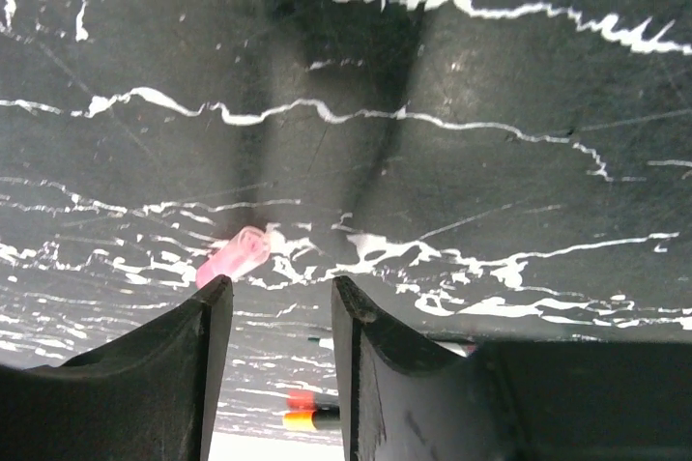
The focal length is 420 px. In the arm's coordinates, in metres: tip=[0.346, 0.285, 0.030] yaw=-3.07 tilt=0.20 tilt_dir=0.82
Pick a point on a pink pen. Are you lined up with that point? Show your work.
Pink pen: at (243, 255)
Where the gripper would land: (286, 252)
Error right in the picture ~ -0.015 m
Error up in the picture ~ 0.005 m
Picture right, in the arm's axes = (cos(yaw), sin(yaw)) = (cos(-3.07), sin(-3.07)) = (-0.997, -0.072)
Picture up, in the arm's axes = (-sin(yaw), cos(yaw)) = (0.072, -0.997)
Move = error right * picture right + error up * picture up = -0.015 * (-0.997, -0.072) + 0.005 * (0.072, -0.997) = (0.015, -0.004) m
New position = tip + move = (0.346, 0.285) + (0.015, -0.004) = (0.361, 0.281) m
Distance to move = sqrt(0.015**2 + (-0.004)**2) = 0.016 m
Lined up (within 0.02 m)? 0.016 < 0.02, so yes
